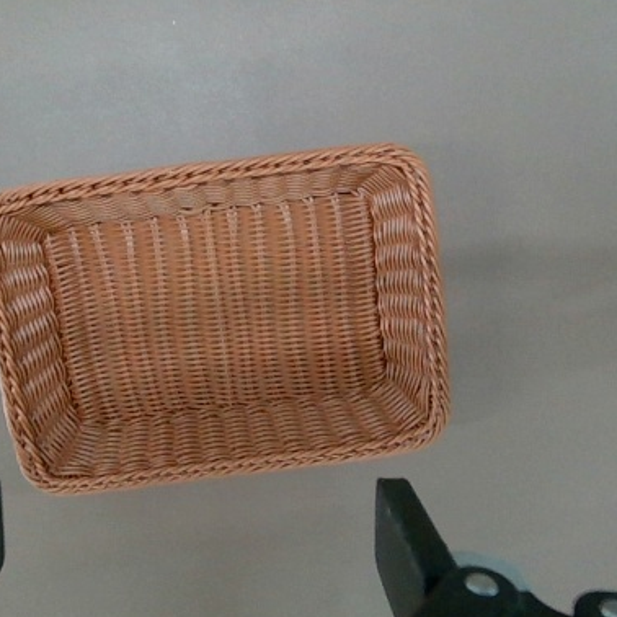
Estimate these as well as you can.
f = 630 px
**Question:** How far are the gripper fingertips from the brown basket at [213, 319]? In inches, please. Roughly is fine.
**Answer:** About 15 in.

